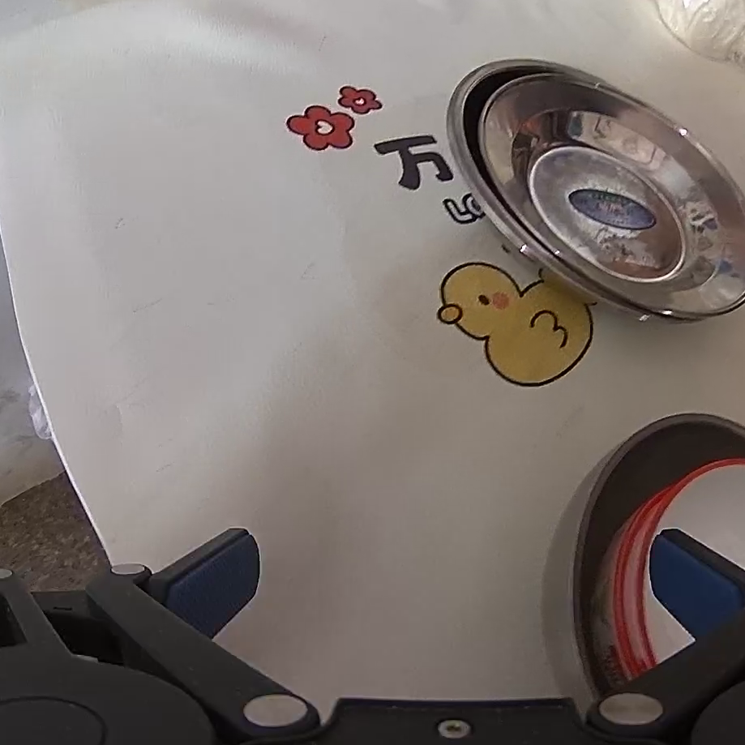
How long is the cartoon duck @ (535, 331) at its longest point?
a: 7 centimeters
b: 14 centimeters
a: 7 centimeters

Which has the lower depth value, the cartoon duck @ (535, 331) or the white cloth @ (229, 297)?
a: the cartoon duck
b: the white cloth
b: the white cloth

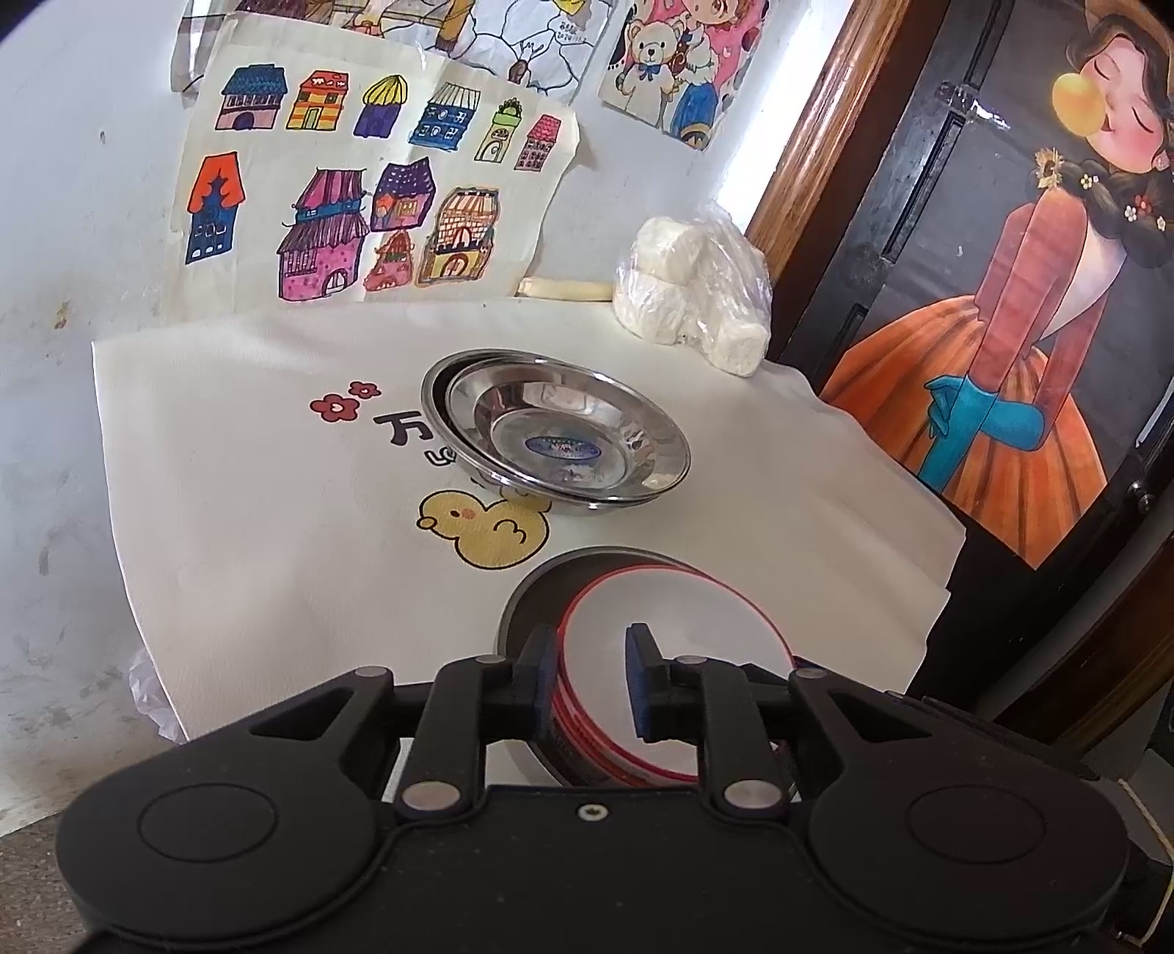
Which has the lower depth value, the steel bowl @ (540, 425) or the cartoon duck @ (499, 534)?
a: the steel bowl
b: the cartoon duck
b: the cartoon duck

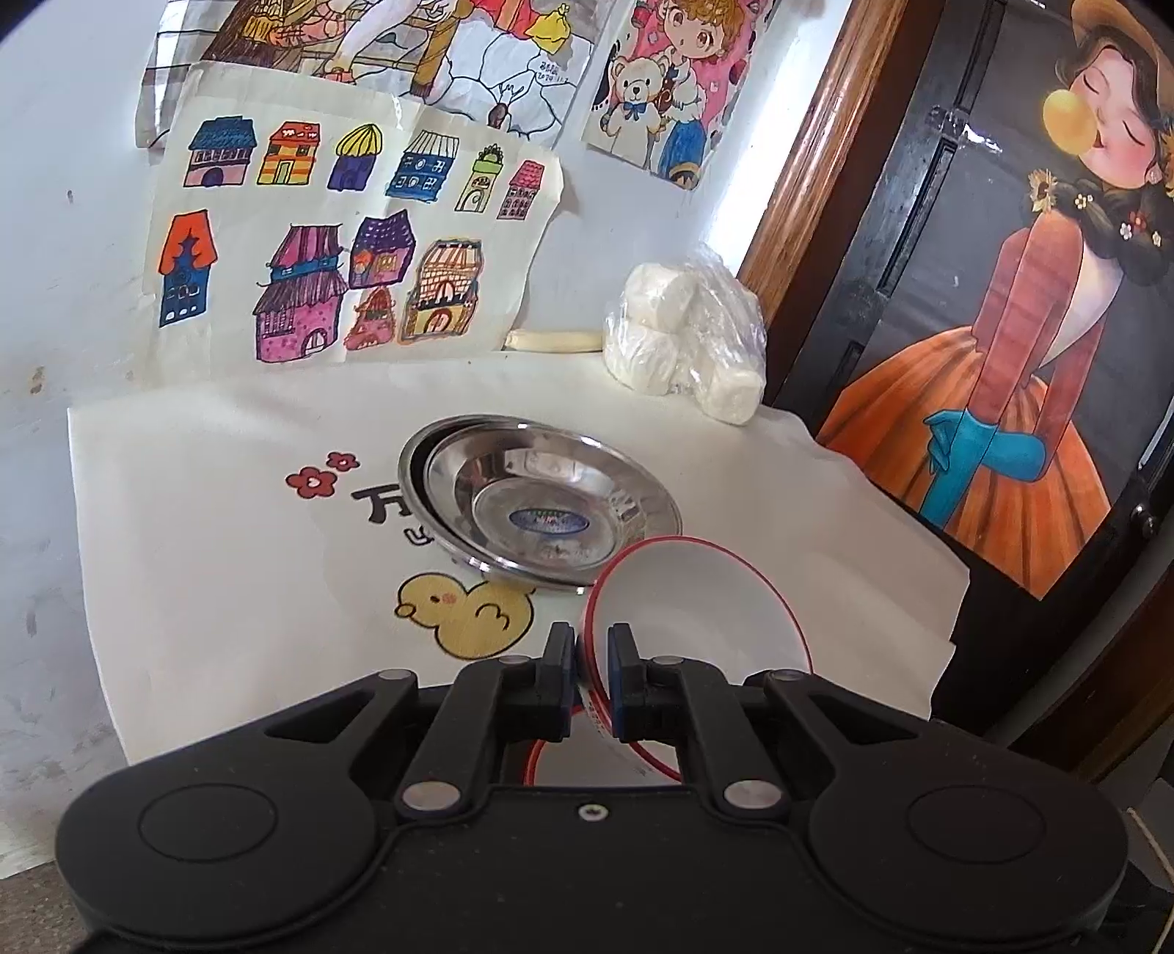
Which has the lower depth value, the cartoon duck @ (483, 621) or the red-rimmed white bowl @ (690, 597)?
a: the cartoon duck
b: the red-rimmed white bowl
b: the red-rimmed white bowl

